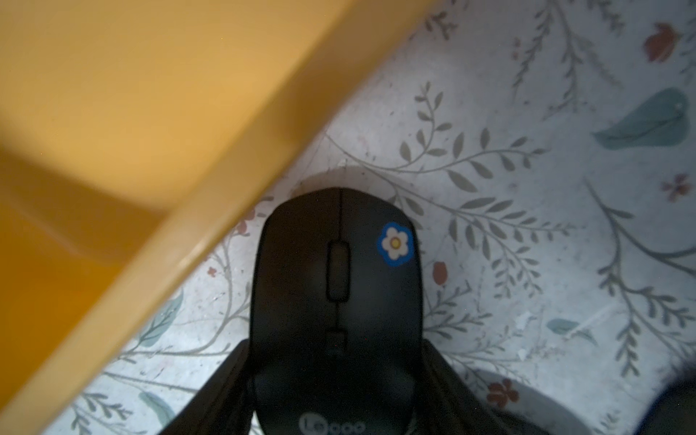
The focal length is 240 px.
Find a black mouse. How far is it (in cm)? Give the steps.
Pixel: (337, 319)
Opposite edges: (251, 311), (422, 311)
Size in pixels = 422 - 251 = 171 px
True size ≈ 5.3 cm
Depth = focal length × true size / size in pixels = 240 × 5.3 / 171 = 7.4 cm
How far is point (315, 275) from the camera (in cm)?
7.5
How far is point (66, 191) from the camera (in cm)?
8.9
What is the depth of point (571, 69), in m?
0.084
